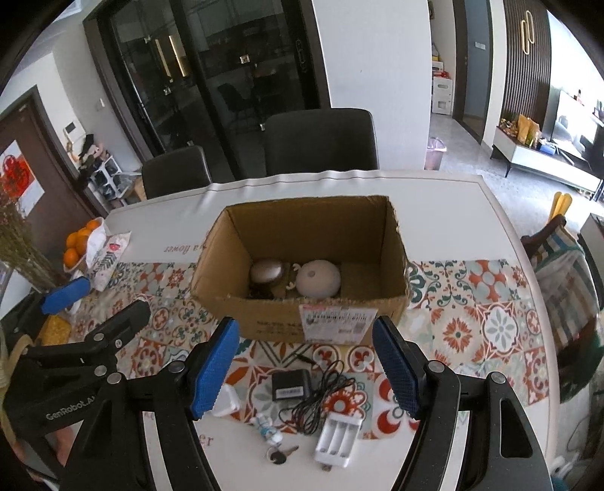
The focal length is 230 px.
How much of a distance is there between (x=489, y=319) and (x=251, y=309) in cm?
37.2

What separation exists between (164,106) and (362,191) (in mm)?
1734

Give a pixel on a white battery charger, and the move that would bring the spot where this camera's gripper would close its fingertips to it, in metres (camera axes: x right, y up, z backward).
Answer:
(339, 438), offset (0.043, -0.199, -0.110)

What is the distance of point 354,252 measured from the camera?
36.5 centimetres

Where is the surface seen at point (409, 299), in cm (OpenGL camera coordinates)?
(9.2, -3.5, -19.2)

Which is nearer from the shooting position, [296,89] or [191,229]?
[191,229]

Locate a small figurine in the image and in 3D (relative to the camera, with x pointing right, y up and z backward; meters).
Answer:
[267,427], at (-0.051, -0.223, -0.250)

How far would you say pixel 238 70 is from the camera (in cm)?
103.1

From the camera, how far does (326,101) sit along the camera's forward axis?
42.95 inches

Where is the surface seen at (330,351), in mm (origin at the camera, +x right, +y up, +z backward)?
(36, -134, -322)

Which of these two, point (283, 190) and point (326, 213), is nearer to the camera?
point (326, 213)

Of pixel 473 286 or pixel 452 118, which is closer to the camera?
pixel 473 286

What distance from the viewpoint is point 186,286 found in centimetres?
44.4

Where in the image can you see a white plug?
(225, 403)

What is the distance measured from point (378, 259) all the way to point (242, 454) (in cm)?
37.6

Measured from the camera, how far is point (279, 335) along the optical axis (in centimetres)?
30.5

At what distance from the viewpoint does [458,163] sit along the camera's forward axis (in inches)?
68.24

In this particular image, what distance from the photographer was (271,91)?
45.67 inches

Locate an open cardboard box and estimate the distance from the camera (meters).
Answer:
(264, 321), 0.261 meters

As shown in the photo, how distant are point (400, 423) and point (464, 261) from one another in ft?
0.994

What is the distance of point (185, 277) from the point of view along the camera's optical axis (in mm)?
459
